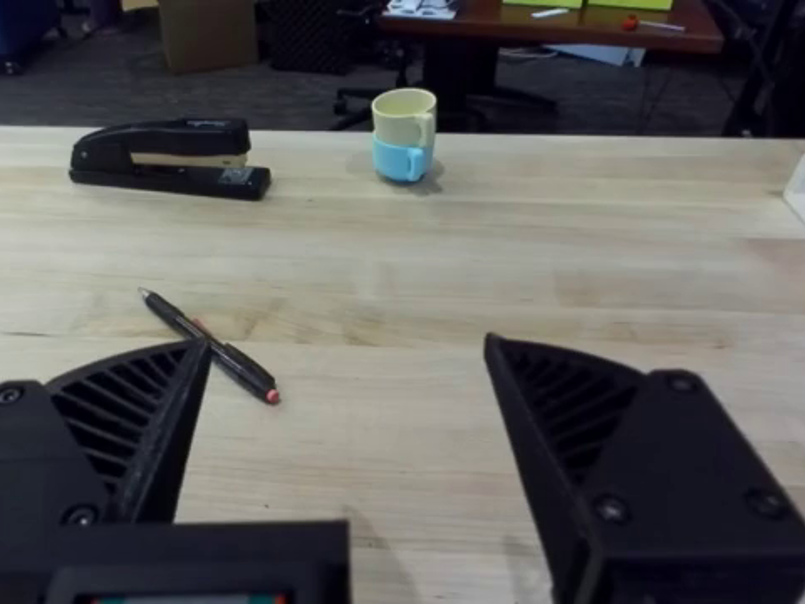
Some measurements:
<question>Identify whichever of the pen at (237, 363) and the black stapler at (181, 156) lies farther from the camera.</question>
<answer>black stapler</answer>
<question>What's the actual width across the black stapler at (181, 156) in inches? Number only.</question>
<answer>2.5</answer>
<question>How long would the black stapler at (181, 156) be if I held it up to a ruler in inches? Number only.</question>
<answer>6.2</answer>
